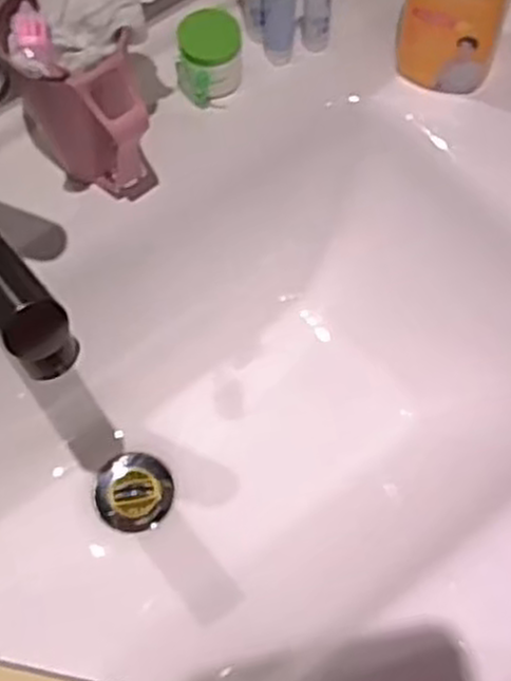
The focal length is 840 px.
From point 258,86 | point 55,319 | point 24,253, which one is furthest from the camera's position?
point 258,86

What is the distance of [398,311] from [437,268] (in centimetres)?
4.2

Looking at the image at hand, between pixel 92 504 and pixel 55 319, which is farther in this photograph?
pixel 92 504

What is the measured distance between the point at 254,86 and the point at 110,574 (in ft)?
1.20

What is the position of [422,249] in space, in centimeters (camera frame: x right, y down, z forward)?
(12.1, -6.5, 60.4)

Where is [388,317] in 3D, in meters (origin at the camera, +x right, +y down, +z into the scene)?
(0.098, -0.017, 0.615)

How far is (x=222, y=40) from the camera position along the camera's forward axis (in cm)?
57.1

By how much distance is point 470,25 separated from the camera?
538mm

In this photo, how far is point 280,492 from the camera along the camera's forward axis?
60.2 centimetres

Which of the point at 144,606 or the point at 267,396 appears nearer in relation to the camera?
the point at 144,606

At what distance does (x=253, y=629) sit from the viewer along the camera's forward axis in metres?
0.54

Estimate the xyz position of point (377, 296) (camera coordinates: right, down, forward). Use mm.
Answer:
(90, -33, 619)

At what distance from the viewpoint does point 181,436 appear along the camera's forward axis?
63.6 centimetres

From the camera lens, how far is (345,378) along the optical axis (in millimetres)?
623

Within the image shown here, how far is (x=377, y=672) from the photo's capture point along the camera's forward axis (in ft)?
1.44

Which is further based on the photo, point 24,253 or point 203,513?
point 203,513

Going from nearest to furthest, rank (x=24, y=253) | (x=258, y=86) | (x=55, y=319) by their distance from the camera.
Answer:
(x=55, y=319), (x=24, y=253), (x=258, y=86)

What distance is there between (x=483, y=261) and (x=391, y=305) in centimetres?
7.4

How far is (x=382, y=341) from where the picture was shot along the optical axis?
616mm

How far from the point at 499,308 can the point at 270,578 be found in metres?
0.24

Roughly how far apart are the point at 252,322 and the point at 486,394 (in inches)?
7.28

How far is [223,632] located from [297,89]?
0.38 m

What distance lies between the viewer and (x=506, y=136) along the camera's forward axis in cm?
57.8
